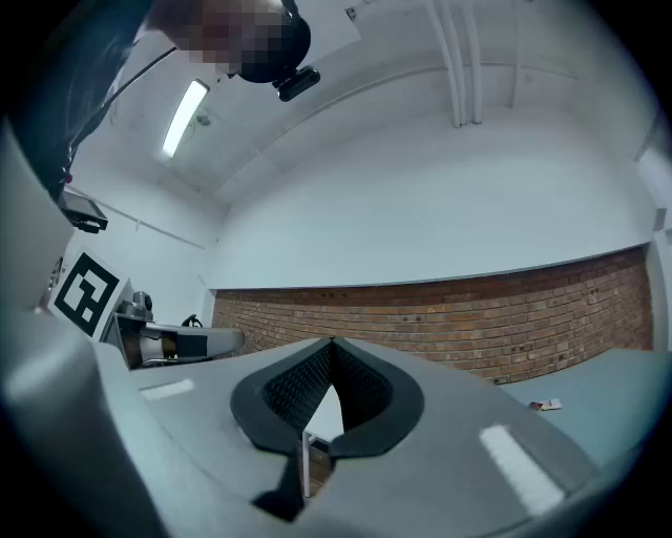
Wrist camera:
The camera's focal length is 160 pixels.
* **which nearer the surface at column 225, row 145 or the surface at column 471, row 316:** the surface at column 471, row 316
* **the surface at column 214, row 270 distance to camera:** 229 cm
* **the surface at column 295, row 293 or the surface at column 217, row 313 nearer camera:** the surface at column 295, row 293
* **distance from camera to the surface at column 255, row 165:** 181 cm
